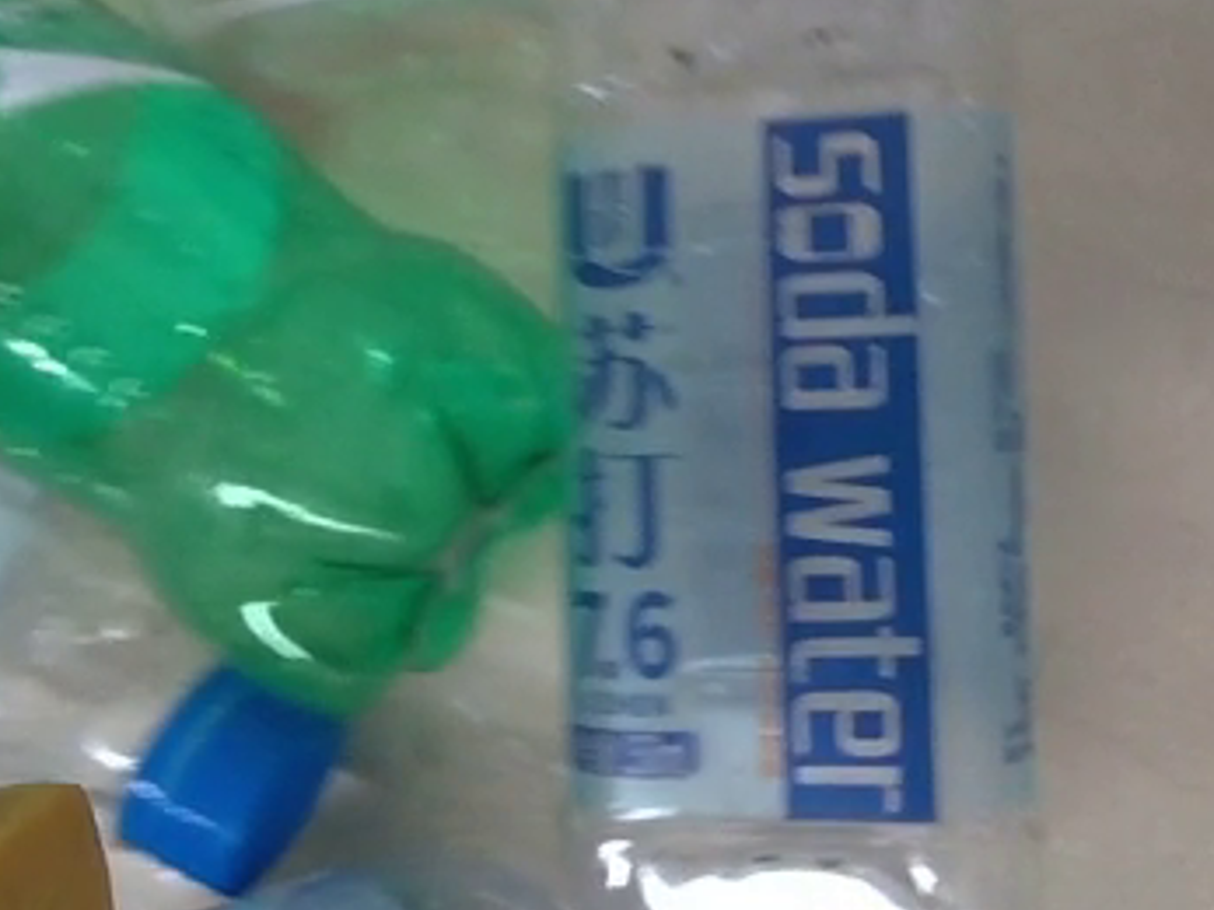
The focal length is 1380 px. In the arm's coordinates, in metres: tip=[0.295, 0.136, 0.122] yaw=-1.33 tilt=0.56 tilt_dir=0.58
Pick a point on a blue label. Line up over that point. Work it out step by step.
Blue label: pixel (802, 610)
Going straight down, the gripper lands at: (791, 708)
Gap right in the picture: about 0.001 m
Gap up in the picture: about 0.010 m
Picture right, in the arm's axes = (cos(yaw), sin(yaw)) = (cos(-1.33), sin(-1.33)) = (0.238, -0.971)
Picture up, in the arm's axes = (-sin(yaw), cos(yaw)) = (0.971, 0.238)
Move = gap right * picture right + gap up * picture up = 0.001 * (0.238, -0.971) + 0.010 * (0.971, 0.238) = (0.010, 0.001) m
Goal = tip + move = (0.295, 0.136) + (0.010, 0.001) = (0.305, 0.137) m
Distance to move = sqrt(0.010^2 + 0.001^2) = 0.010 m
Already lined up (within 0.02 m)? 0.010 < 0.02, so yes
